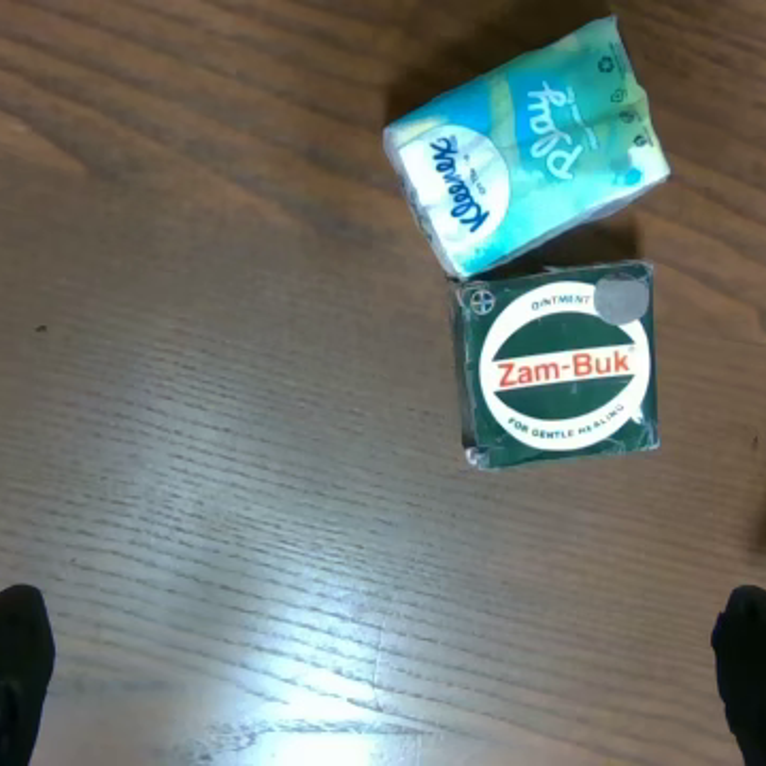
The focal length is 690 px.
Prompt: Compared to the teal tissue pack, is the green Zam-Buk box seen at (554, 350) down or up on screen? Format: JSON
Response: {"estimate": "down"}

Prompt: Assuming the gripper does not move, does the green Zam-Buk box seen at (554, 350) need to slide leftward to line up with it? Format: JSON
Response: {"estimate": true}

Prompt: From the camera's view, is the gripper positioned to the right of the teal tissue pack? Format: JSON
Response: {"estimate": false}

